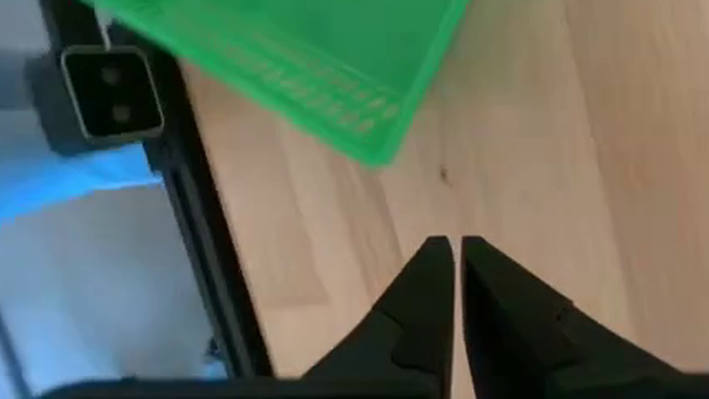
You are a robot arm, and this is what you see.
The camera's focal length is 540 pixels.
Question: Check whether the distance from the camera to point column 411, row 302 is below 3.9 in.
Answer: yes

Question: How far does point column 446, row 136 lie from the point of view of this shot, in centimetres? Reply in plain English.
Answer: Along the camera's viewing axis, point column 446, row 136 is 23.2 cm out.

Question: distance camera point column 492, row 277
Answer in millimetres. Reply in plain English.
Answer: Relative to the camera, point column 492, row 277 sits at a depth of 83 mm.

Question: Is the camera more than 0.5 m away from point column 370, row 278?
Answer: no

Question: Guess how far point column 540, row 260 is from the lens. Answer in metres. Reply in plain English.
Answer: Looking through the camera, point column 540, row 260 is about 0.228 m away.

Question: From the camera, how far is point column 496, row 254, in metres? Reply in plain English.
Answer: The z-distance from the camera to point column 496, row 254 is 0.092 m.

